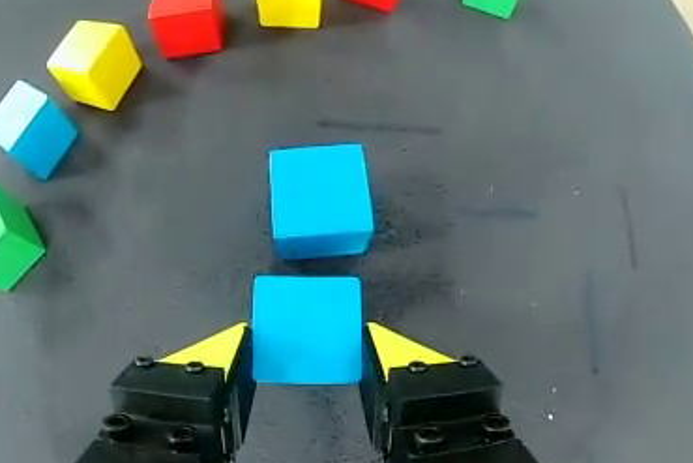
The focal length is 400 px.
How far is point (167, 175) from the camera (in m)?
0.15
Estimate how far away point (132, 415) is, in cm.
6.3
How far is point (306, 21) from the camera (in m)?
0.18
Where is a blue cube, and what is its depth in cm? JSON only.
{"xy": [306, 328], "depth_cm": 9.7}
